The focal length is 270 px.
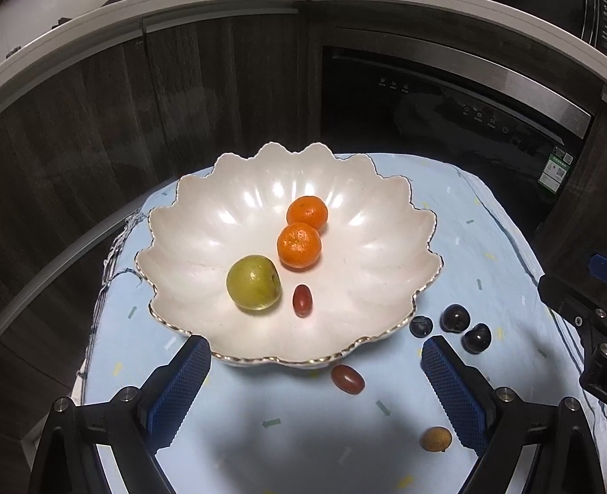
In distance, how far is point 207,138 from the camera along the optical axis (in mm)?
521

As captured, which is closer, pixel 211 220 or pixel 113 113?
pixel 211 220

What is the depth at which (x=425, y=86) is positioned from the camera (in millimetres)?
424

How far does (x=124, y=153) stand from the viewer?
0.399 metres

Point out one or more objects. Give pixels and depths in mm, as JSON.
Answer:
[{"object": "white scalloped bowl", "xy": [376, 236], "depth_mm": 297}, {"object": "small red tomato", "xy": [302, 300], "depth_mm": 235}, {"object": "blueberry", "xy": [421, 325], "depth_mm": 223}, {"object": "green fruit", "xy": [253, 283], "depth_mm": 216}]

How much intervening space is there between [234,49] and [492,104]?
1.652ft

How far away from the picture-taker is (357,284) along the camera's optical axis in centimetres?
26.3

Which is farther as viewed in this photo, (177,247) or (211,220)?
(211,220)

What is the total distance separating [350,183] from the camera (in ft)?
1.066

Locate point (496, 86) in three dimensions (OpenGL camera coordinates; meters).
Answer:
(0.324, 0.285, -0.316)

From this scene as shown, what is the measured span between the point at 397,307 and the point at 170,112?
50.1 cm

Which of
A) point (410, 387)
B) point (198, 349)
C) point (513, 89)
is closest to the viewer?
point (198, 349)

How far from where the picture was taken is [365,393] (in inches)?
7.67

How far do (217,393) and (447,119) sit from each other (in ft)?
1.852

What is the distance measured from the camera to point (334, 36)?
1.588ft

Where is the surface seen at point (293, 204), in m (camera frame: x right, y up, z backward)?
(-0.012, 0.047, -0.297)

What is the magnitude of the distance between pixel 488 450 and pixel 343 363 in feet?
0.598

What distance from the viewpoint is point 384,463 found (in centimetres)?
15.1
